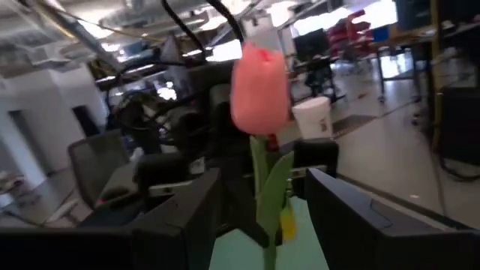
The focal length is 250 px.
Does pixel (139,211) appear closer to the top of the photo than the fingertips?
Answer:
No.
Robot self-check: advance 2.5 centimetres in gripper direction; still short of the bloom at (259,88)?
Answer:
No.
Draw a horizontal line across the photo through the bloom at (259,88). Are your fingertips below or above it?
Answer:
Below.
